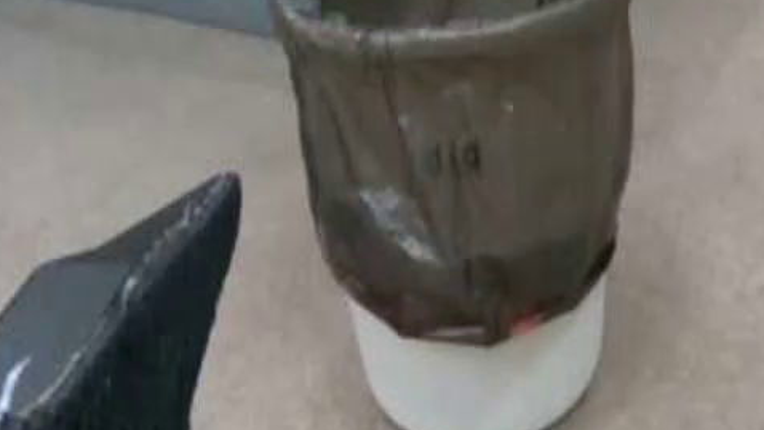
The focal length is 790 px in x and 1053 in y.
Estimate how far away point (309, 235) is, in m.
0.807
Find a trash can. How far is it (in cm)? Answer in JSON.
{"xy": [429, 248], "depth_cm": 46.6}
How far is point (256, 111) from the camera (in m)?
1.028
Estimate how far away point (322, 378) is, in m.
0.640
